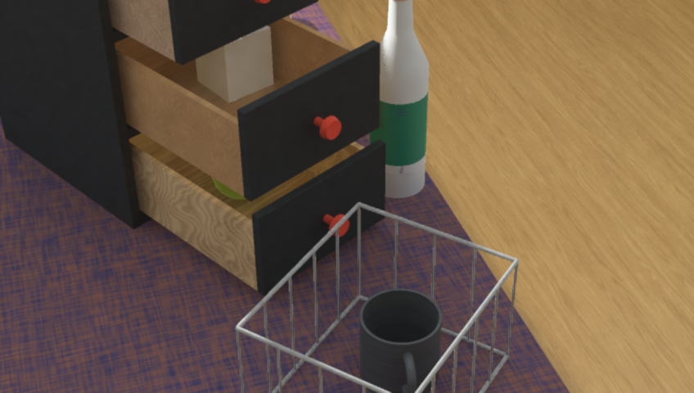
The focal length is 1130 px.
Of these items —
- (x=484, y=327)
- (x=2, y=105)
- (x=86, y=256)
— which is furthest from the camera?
(x=2, y=105)

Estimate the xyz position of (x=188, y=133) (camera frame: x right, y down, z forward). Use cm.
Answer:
(-18.4, -7.4, 131.3)

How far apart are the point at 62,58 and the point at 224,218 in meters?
0.297

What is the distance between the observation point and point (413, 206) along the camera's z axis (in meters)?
1.516

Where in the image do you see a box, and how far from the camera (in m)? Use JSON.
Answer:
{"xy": [238, 66], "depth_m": 1.424}

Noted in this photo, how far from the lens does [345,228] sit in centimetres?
136.6

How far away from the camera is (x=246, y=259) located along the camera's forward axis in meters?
1.347

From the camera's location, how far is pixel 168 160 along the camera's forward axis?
1581 mm

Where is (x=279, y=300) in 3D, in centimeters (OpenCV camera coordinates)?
(-8.2, 12.7, 136.9)

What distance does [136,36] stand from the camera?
1301 mm

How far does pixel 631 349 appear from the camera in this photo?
2557 millimetres

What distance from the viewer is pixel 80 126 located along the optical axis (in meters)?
1.460

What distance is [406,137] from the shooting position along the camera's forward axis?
1473mm

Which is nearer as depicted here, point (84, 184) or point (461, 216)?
point (84, 184)

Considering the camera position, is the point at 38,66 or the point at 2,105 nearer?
the point at 38,66

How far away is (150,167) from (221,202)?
0.133 m

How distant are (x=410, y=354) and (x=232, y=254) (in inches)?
11.36

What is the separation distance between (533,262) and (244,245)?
1583 millimetres
